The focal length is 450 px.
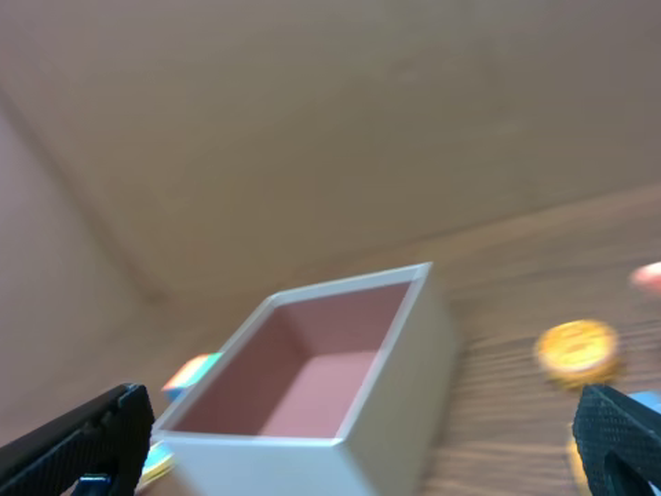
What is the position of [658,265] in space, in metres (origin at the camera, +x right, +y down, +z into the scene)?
(0.222, 0.012, 0.287)

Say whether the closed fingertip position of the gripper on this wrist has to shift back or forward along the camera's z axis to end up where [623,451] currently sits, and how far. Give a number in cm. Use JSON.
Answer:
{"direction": "back", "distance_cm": 2.0}

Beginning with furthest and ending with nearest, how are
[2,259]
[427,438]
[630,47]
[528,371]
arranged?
1. [2,259]
2. [630,47]
3. [528,371]
4. [427,438]

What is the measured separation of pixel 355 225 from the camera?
0.72 metres

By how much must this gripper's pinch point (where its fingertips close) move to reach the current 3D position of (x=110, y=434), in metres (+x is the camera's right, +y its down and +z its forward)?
(-0.046, 0.000, -0.011)

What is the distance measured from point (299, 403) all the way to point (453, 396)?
0.17 meters

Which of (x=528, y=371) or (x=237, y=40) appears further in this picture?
(x=237, y=40)

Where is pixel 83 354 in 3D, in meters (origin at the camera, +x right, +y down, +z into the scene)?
(-0.517, 0.224, 0.967)

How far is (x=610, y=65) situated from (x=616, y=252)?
208 millimetres

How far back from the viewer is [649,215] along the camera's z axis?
1.502 ft

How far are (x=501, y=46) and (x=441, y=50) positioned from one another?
0.234ft

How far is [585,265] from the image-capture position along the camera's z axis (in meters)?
0.43

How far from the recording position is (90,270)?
3.363 ft

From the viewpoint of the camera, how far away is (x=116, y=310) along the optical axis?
41.57 inches

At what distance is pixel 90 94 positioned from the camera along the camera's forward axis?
2.747 feet

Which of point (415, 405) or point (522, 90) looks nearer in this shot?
point (415, 405)

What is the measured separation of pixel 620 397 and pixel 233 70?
2.283ft

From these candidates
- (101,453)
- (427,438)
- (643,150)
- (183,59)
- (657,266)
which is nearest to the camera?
(101,453)

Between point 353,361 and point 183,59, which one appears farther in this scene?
point 183,59

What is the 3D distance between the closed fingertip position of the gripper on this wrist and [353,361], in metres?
0.39

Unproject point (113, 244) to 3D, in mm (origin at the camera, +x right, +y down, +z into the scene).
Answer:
(-492, -8, 1047)

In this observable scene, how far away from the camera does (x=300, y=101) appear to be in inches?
25.73

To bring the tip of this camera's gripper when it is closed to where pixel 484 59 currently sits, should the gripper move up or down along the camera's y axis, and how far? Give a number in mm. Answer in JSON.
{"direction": "up", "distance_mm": 258}

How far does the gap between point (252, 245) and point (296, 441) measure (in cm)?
60.9

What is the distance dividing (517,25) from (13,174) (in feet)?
3.17

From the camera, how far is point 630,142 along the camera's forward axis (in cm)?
49.0

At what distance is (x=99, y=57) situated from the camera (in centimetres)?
78.1
